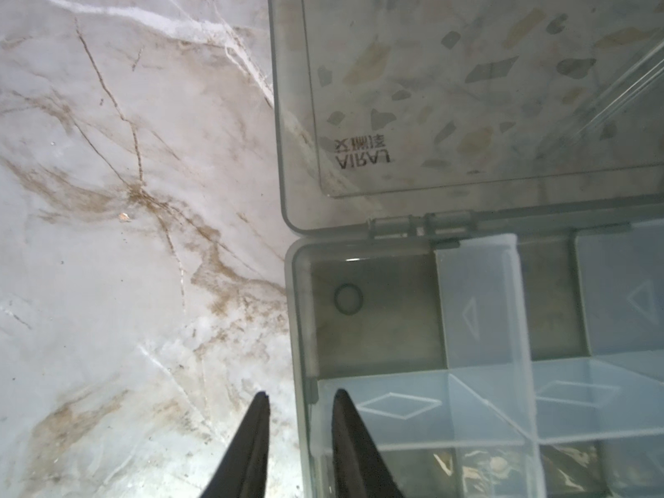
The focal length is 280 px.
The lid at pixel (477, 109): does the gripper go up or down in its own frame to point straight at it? up
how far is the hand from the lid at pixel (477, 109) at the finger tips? ~6.6 inches
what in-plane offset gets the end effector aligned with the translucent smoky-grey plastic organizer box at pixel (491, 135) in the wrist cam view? right: 4.2 inches / up: 2.7 inches
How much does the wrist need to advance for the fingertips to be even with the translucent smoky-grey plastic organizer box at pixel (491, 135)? ~4.0 inches
